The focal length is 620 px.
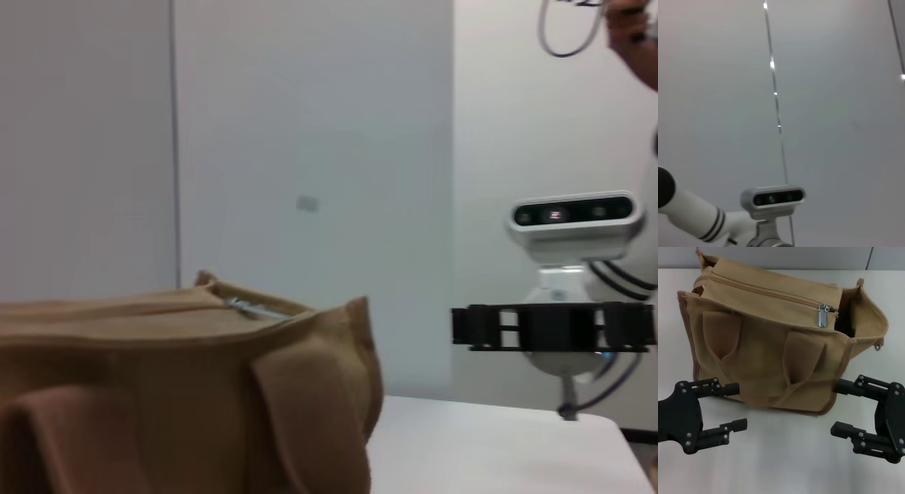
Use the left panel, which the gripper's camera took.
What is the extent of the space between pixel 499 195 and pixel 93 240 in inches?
67.39

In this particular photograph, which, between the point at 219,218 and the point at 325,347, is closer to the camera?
the point at 325,347

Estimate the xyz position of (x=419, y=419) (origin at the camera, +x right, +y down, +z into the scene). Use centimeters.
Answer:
(11.8, 20.4, 75.7)

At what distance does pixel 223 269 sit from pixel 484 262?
1.48m

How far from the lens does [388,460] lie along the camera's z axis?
2.104 feet

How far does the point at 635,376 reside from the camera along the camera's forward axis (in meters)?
2.34

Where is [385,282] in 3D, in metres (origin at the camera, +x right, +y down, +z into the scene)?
(0.085, 0.044, 0.847)

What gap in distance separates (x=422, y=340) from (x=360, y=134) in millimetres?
289

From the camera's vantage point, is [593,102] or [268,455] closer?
[268,455]

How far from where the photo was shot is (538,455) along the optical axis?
64.9 centimetres

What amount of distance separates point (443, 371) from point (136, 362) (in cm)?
65.8

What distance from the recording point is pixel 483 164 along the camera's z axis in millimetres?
2174

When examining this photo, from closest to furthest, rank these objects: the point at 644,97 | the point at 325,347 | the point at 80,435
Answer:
the point at 80,435
the point at 325,347
the point at 644,97

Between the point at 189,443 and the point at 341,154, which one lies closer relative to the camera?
the point at 189,443

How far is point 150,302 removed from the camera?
0.921 feet

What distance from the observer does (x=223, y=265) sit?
0.90m

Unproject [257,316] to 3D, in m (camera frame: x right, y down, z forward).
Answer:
(-0.031, 0.032, 0.299)

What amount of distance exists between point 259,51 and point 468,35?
1.49 metres

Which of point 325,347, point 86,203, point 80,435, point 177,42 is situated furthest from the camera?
point 177,42

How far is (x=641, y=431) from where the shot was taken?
7.716 ft

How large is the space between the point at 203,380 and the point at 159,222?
637 millimetres

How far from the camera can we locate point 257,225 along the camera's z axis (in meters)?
0.88

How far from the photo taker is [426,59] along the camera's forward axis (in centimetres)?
82.0
